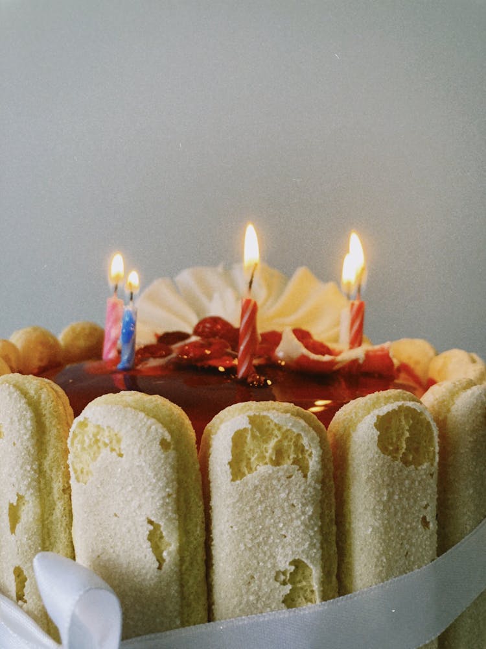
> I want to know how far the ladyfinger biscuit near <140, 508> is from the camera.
0.36 m
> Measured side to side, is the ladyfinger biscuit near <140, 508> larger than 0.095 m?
No
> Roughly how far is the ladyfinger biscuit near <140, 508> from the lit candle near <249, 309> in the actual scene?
0.11 m
